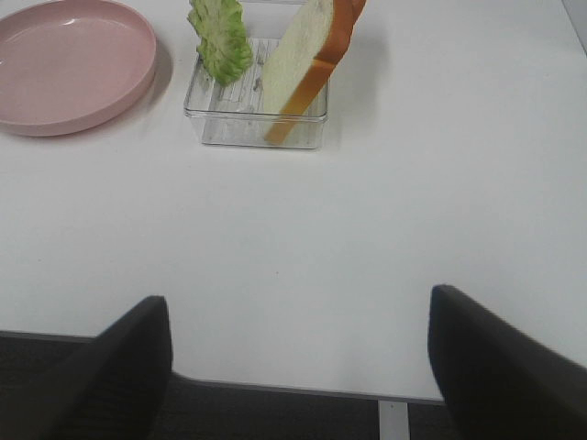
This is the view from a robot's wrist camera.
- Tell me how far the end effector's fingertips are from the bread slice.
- About 31.1 cm
